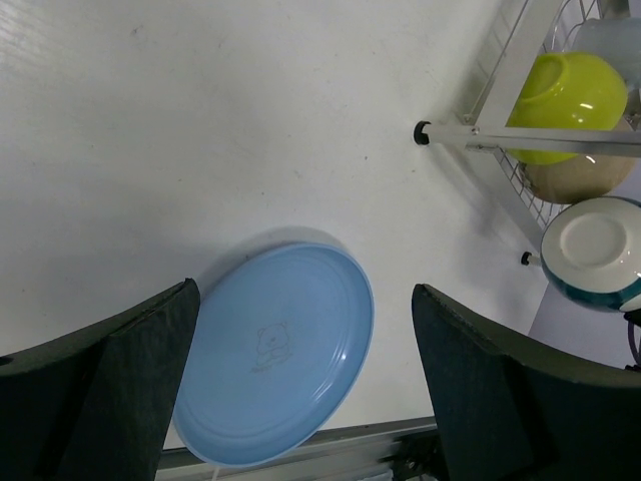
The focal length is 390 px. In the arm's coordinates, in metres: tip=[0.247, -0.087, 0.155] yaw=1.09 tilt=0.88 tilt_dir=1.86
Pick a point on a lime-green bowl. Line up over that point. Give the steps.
Lime-green bowl: pixel (573, 90)
Going straight down, the gripper lands at: (163, 215)
Gap right in the picture ≈ 0.314 m
Gap up in the picture ≈ 0.086 m
Picture right, in the arm's axes = (cos(yaw), sin(yaw)) = (cos(1.09), sin(1.09)) = (0.462, 0.887)
Picture up, in the arm's axes = (-sin(yaw), cos(yaw)) = (-0.887, 0.462)
Move = gap right · picture right + gap up · picture up = 0.314 · (0.462, 0.887) + 0.086 · (-0.887, 0.462) = (0.069, 0.318) m
Target = tip + move = (0.247, -0.087) + (0.069, 0.318) = (0.316, 0.231) m
Length of the move = √(0.069² + 0.318²) = 0.325 m
Lined up before the move (within 0.02 m)? 0.325 ≥ 0.02, so no
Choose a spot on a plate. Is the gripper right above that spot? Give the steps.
Plate: pixel (283, 333)
Going straight down, the gripper lands at: (163, 215)
Gap right in the picture ≈ 0.091 m
Gap up in the picture ≈ -0.121 m
Picture right, in the arm's axes = (cos(yaw), sin(yaw)) = (cos(1.09), sin(1.09)) = (0.462, 0.887)
Picture up, in the arm's axes = (-sin(yaw), cos(yaw)) = (-0.887, 0.462)
Move = gap right · picture right + gap up · picture up = 0.091 · (0.462, 0.887) + (-0.121) · (-0.887, 0.462) = (0.149, 0.025) m
Target = tip + move = (0.247, -0.087) + (0.149, 0.025) = (0.396, -0.062) m
Length of the move = √(0.149² + 0.025²) = 0.151 m
Lined up (within 0.02 m)? 0.151 ≥ 0.02, so no
